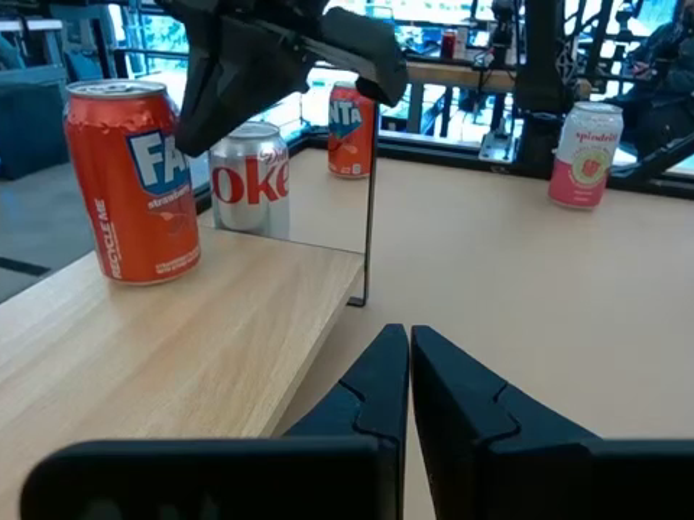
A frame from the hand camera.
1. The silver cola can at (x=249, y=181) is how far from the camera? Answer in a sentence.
The scene depth at the silver cola can at (x=249, y=181) is 39.0 centimetres.
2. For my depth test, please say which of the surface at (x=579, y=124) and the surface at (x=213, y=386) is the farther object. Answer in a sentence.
Seen from the camera, of the surface at (x=579, y=124) and the surface at (x=213, y=386) the further one is the surface at (x=579, y=124).
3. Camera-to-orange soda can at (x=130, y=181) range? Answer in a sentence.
The distance from the camera to the orange soda can at (x=130, y=181) comes out to 28.3 centimetres.
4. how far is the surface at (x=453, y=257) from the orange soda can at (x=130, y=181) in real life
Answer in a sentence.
The straight-line distance between the orange soda can at (x=130, y=181) and the surface at (x=453, y=257) is 31.6 centimetres.
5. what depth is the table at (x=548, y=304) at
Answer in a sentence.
In camera coordinates, the table at (x=548, y=304) has a depth of 41.3 centimetres.
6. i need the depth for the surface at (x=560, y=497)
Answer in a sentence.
The range from the camera to the surface at (x=560, y=497) is 4.0 centimetres.
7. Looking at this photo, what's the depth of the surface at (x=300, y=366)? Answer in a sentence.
The surface at (x=300, y=366) has a depth from the camera of 25.2 centimetres.
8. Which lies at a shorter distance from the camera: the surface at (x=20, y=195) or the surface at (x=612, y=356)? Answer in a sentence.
Weighing the surface at (x=20, y=195) against the surface at (x=612, y=356) for camera distance, the nearer is the surface at (x=612, y=356).
